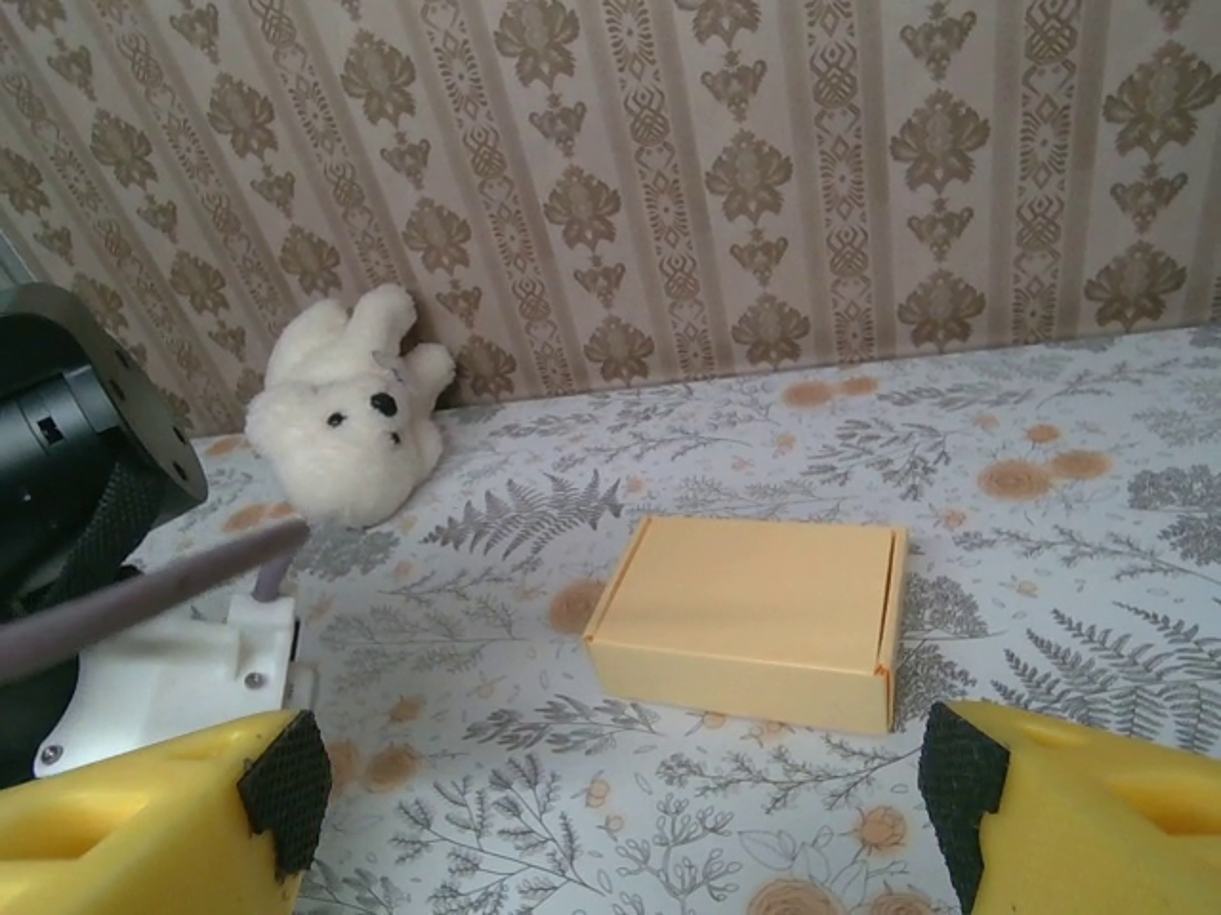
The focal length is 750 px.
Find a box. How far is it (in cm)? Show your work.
Position in the image: (769, 620)
Endpoints: (598, 607), (896, 632)
Span in the image = √((896 - 598)² + (632 - 607)²) = 299 px
True span ≈ 15.2 cm
Depth = focal length · true span / span in the image = 750 · 15.2 / 299 = 38.1 cm
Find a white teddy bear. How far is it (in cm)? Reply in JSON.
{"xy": [346, 429], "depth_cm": 56.0}
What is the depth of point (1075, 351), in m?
0.565
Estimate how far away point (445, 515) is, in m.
0.587
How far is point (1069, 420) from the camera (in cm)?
50.1
